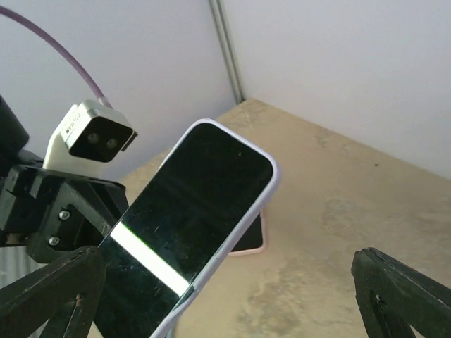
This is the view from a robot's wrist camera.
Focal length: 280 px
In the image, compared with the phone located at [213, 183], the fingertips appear lower.
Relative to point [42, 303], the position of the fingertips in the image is higher.
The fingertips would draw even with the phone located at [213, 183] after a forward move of 7.8cm.
